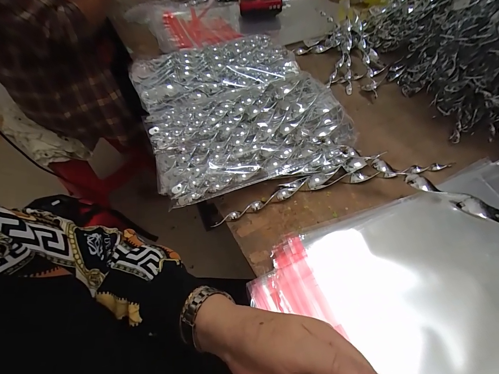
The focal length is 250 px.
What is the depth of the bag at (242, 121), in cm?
43.9
